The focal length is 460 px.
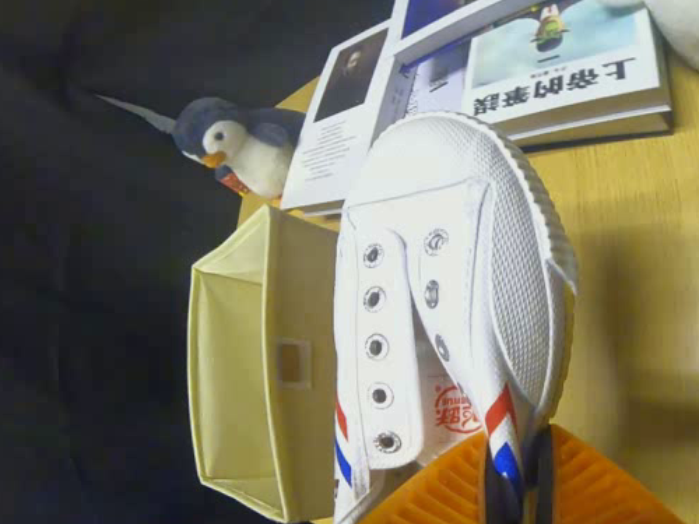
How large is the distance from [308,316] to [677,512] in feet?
1.024

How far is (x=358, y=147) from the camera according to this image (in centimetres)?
46.5

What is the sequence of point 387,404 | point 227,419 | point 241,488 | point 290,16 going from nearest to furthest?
1. point 387,404
2. point 241,488
3. point 227,419
4. point 290,16

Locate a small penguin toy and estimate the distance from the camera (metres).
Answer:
(236, 144), 0.588 metres

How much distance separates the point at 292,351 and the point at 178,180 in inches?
42.24

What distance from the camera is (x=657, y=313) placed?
251mm

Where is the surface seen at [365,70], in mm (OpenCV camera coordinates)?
(3, -260, 513)

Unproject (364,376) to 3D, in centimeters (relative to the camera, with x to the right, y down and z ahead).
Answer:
(0.3, 4.2, 14.5)

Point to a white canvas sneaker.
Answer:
[450, 289]

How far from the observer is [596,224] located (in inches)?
11.84

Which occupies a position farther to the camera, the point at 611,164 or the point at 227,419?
the point at 227,419

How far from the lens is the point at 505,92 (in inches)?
12.47

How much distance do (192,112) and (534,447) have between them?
589mm

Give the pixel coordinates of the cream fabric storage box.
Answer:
(259, 366)

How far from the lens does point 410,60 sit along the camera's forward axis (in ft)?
1.392

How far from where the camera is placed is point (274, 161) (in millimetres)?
621

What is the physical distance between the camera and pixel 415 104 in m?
0.472

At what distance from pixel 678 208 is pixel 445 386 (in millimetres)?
238

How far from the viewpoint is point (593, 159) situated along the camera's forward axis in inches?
12.24

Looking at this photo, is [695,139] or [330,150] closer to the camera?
[695,139]
